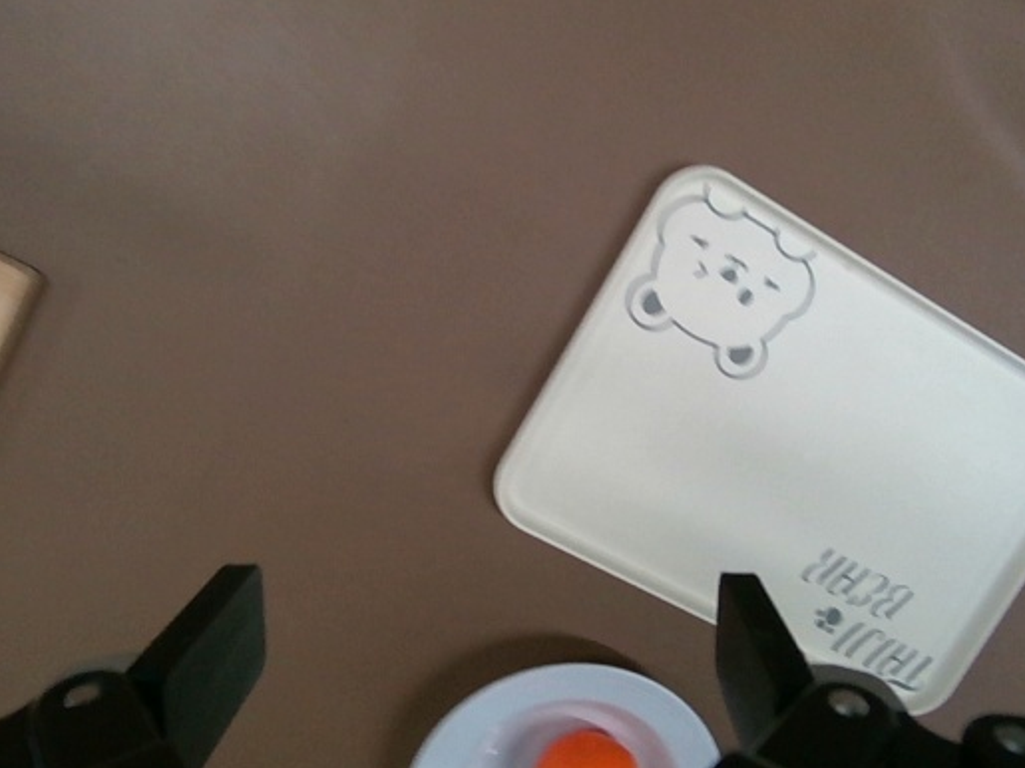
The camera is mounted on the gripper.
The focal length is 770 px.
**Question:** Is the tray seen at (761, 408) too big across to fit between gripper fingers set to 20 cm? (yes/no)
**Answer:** yes

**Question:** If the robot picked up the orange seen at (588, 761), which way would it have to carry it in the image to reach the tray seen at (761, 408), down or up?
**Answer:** up

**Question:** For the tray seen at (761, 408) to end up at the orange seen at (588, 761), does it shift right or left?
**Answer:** left

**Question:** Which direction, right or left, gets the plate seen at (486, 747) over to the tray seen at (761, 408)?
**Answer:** right

